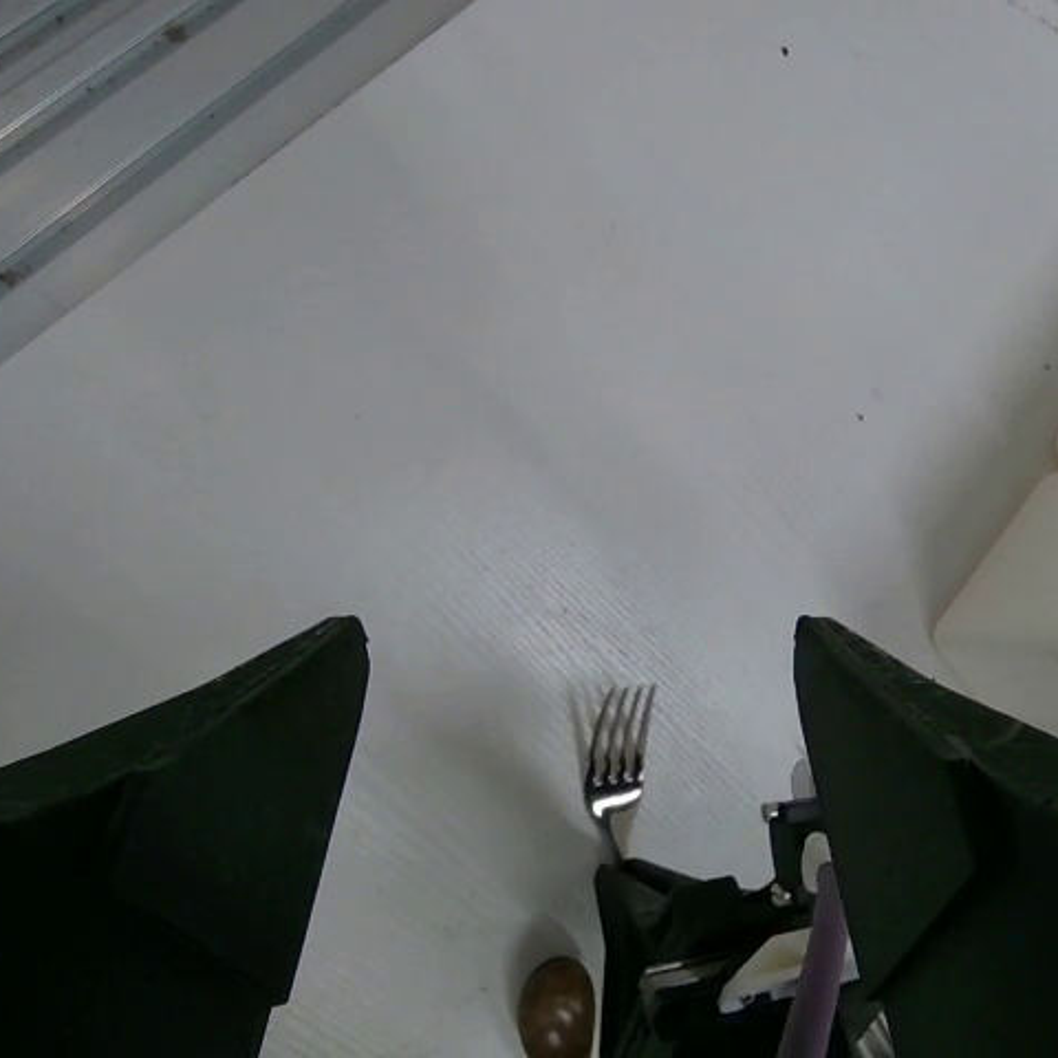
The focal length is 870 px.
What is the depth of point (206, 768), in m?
0.091
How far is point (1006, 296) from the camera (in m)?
0.466
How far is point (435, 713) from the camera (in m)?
0.327
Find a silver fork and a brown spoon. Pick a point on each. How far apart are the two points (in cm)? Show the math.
Silver fork: pixel (613, 783), depth ~ 35.5 cm
Brown spoon: pixel (554, 1001), depth ~ 32.3 cm
Offset in the image plane ~ 7.7 cm
Depth offset = 35.5 - 32.3 = 3.2 cm
Distance = sqrt(offset in the image plane**2 + depth offset**2) = sqrt(7.7**2 + 3.2**2) = 8.3 cm
